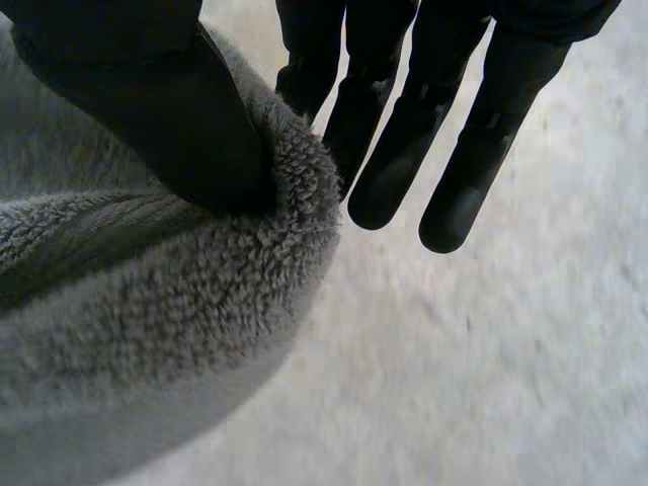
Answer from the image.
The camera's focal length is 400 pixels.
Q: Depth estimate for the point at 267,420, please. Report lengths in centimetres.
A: 62.7 cm
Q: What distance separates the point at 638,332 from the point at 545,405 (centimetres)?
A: 18.6 cm
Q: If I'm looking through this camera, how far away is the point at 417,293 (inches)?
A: 26.1 in
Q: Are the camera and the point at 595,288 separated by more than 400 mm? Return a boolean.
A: true
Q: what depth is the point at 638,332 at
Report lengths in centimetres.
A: 60.7 cm
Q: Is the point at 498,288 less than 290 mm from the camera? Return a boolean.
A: false
